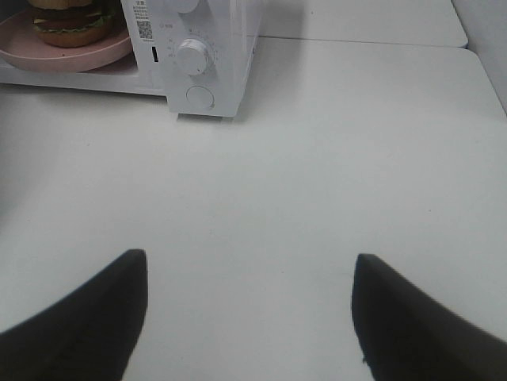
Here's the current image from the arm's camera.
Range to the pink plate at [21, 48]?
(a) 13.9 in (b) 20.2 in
(b) 20.2 in

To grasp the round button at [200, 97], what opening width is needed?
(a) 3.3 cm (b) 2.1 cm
(a) 3.3 cm

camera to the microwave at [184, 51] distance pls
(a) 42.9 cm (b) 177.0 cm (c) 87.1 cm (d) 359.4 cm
(a) 42.9 cm

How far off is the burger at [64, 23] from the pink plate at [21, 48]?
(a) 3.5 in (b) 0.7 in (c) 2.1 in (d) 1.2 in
(a) 3.5 in

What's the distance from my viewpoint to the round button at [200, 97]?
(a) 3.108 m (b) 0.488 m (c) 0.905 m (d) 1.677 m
(b) 0.488 m

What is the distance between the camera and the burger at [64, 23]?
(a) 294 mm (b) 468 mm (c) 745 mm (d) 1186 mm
(b) 468 mm

